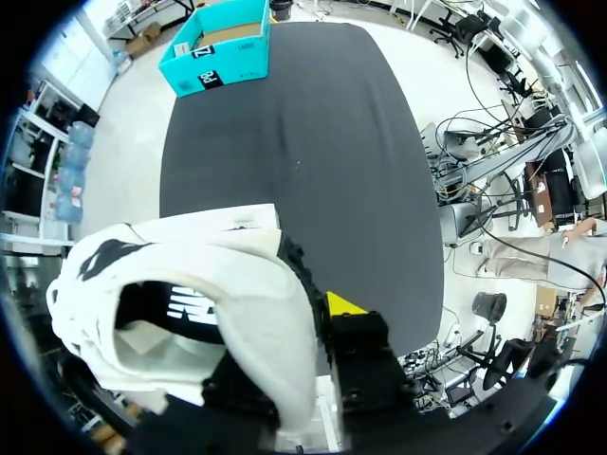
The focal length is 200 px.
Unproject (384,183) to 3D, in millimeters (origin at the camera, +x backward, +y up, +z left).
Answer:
(-440, 94, -181)

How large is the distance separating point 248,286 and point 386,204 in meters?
0.42

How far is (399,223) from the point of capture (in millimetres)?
435

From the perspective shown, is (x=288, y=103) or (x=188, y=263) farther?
(x=288, y=103)

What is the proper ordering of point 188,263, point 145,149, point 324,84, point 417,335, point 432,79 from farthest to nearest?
point 432,79 > point 145,149 > point 324,84 > point 417,335 > point 188,263

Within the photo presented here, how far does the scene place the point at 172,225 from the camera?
26.1 centimetres

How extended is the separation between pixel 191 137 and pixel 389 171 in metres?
0.51

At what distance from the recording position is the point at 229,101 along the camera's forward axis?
0.43 m

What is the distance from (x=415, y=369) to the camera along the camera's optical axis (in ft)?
3.62

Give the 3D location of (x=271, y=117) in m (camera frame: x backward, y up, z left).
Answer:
(-0.437, 0.262, 0.088)

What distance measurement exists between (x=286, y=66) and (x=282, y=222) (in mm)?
464

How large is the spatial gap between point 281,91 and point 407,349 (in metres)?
0.77

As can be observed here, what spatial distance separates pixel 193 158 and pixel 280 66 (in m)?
0.37

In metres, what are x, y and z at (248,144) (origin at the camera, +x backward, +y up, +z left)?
(-0.427, 0.184, 0.139)

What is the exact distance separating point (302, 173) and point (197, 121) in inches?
12.81

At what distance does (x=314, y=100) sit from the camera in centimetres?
44.9

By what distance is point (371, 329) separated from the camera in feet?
0.23

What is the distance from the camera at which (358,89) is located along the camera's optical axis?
0.46m

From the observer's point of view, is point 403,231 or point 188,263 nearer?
point 188,263

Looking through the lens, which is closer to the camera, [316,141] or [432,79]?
[316,141]

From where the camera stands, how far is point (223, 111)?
432 mm

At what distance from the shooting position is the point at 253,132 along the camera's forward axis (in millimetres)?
431

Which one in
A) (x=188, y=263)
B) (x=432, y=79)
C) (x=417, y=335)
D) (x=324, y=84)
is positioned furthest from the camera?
(x=432, y=79)
